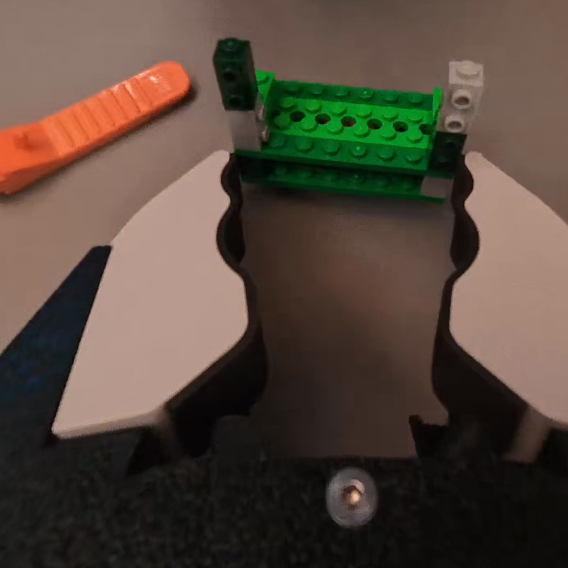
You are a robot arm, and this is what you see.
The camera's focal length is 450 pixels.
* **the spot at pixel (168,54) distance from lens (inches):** 6.3
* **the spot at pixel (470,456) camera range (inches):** 2.4
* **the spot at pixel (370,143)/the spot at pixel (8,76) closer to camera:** spot at pixel (370,143)
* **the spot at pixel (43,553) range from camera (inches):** 2.2
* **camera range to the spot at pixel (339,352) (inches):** 5.7
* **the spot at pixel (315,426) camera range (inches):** 5.6
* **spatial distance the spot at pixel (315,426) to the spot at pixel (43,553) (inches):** 3.7
